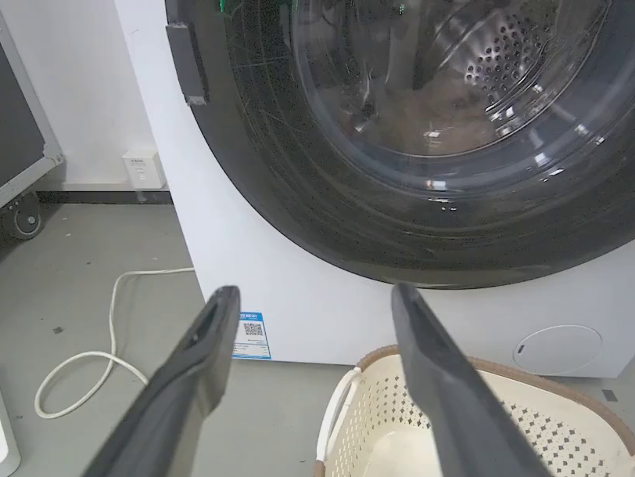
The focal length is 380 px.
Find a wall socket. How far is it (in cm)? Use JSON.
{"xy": [144, 167], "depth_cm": 103.9}
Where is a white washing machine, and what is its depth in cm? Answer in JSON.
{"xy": [501, 151], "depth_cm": 40.0}
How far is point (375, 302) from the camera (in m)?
0.515
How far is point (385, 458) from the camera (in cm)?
52.2
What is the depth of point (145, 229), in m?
1.030
